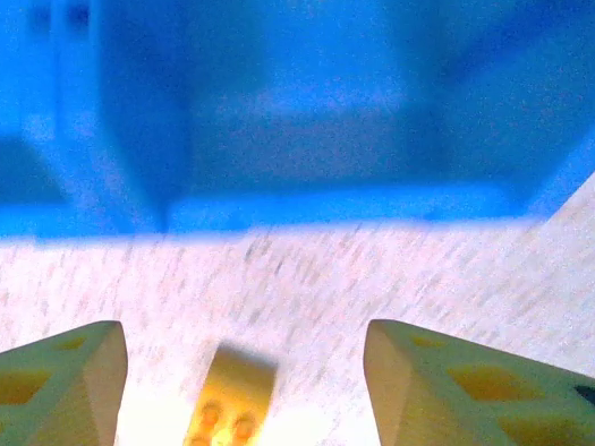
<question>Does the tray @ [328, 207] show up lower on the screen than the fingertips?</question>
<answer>No</answer>
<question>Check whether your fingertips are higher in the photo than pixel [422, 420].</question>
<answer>Yes</answer>
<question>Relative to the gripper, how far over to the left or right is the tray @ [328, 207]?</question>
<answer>Right: 3.1 cm</answer>
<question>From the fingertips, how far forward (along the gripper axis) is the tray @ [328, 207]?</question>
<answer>Roughly 7.4 cm</answer>
